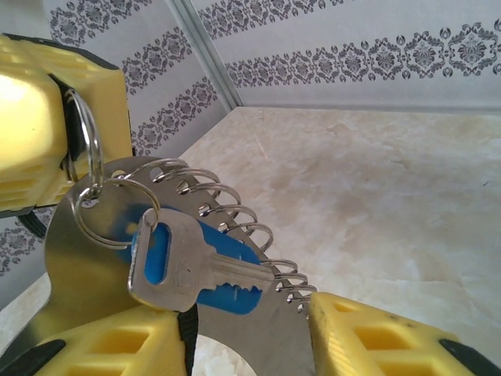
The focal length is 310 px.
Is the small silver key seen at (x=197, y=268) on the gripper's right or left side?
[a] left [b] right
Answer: [a]
